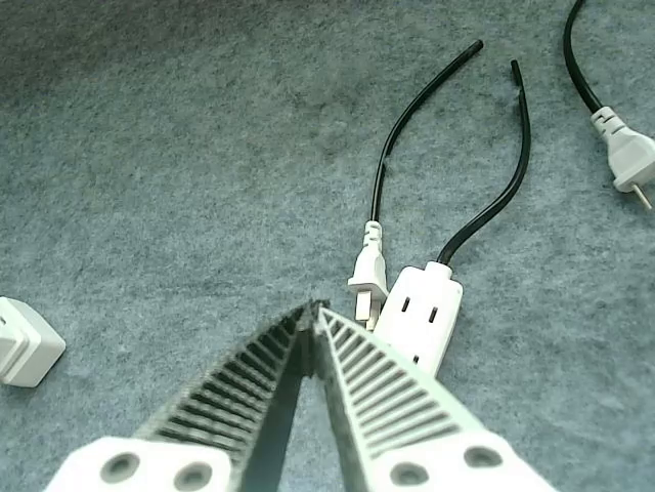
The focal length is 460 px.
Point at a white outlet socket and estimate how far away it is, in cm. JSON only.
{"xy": [425, 315], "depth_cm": 19.1}
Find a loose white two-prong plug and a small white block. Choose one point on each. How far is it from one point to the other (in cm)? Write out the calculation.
Loose white two-prong plug: pixel (367, 273), depth ~ 20.4 cm
Small white block: pixel (20, 343), depth ~ 23.6 cm
Difference across the image ~ 17.8 cm
Depth difference = 23.6 - 20.4 = 3.2 cm
Straight-line distance = sqrt(difference across the image**2 + depth difference**2) = sqrt(17.8**2 + 3.2**2) = 18.1 cm
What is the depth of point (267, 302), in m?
0.23
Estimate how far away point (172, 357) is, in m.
0.24
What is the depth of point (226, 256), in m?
0.25
